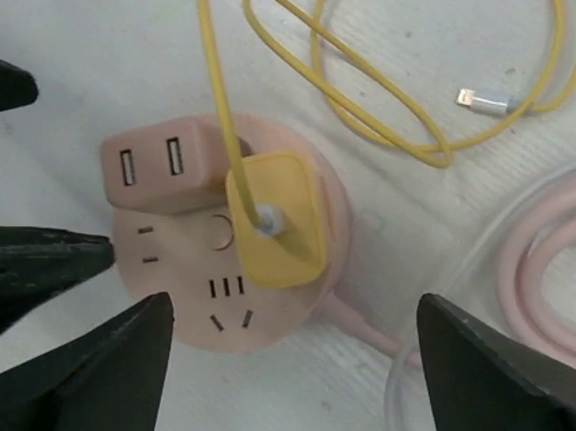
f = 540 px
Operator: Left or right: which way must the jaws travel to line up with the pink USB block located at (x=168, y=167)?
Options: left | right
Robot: left
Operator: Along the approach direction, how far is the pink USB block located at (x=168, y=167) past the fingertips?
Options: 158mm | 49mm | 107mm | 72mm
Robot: 49mm
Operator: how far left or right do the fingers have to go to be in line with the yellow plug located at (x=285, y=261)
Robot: Left by 3mm.
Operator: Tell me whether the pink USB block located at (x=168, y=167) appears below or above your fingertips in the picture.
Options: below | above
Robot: above
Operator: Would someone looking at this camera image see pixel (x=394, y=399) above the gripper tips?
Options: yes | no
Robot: no
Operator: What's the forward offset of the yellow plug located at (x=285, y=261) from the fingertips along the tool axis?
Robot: 21mm.
